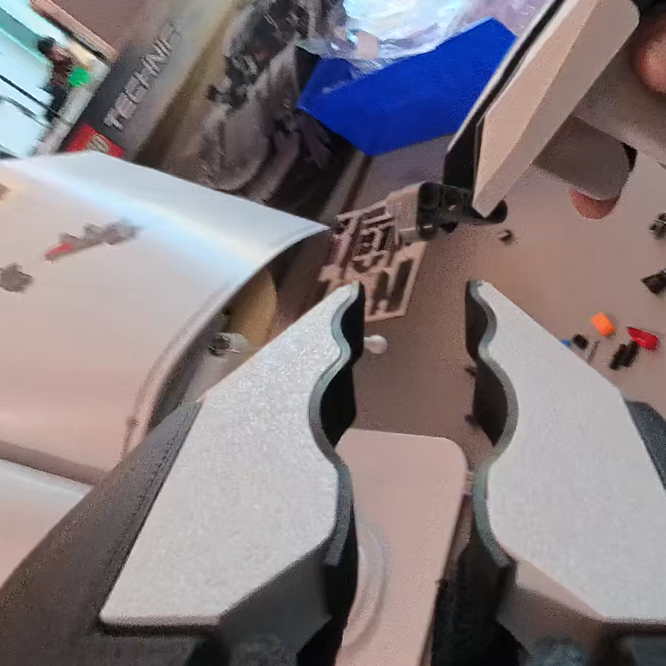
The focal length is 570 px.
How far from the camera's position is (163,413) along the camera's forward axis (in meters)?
0.293

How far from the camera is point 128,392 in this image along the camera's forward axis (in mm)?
275

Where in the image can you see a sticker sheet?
(375, 271)

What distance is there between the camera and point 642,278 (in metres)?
0.333

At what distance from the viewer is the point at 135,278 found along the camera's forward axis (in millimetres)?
315

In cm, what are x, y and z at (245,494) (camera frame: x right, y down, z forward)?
(-1.1, 2.2, 7.9)

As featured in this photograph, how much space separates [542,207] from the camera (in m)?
0.430

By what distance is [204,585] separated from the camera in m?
0.068

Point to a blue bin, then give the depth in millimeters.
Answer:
(397, 102), 559 millimeters

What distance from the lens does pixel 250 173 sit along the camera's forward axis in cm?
66.1

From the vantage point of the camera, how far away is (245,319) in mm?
333
